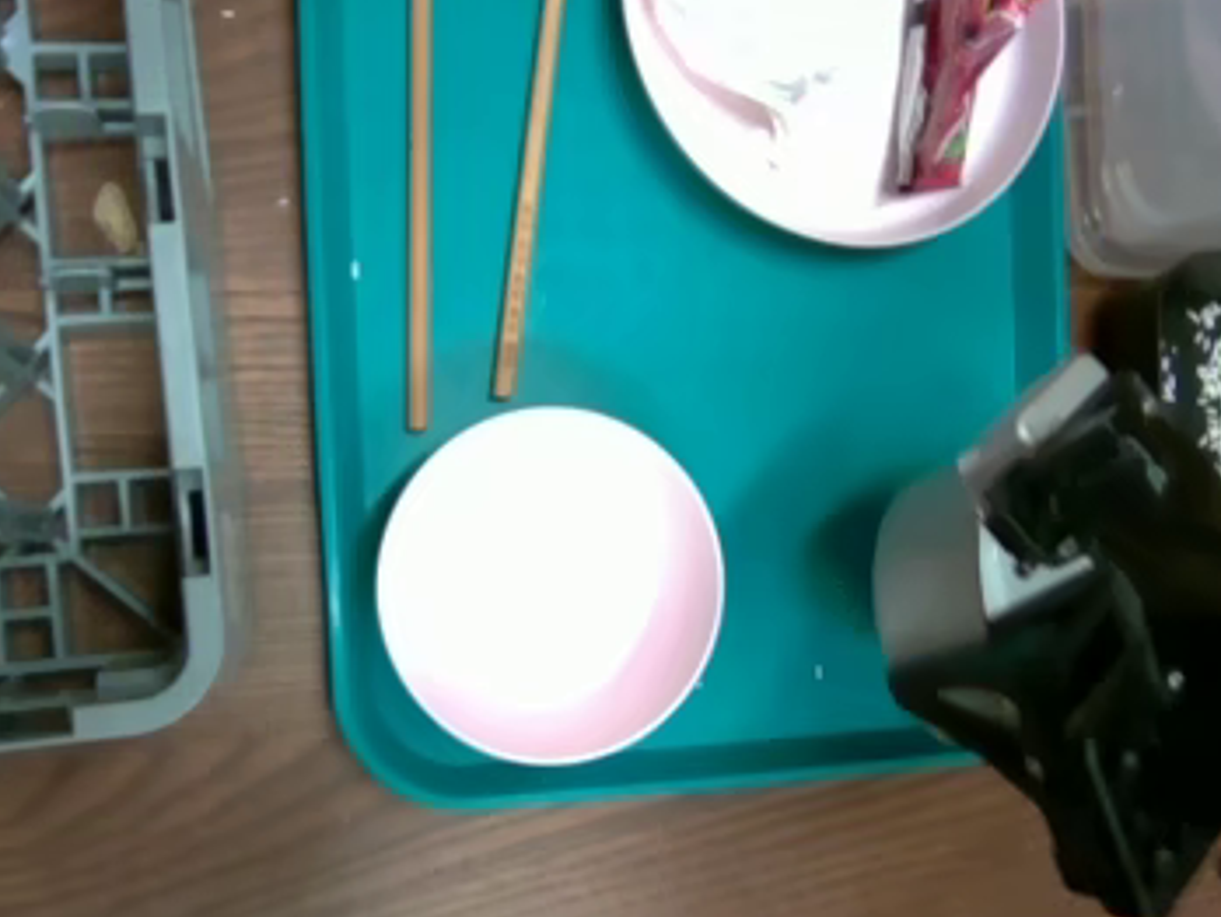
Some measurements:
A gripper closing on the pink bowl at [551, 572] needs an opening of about 119 millimeters.
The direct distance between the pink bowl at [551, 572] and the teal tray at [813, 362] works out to 140 millimeters.
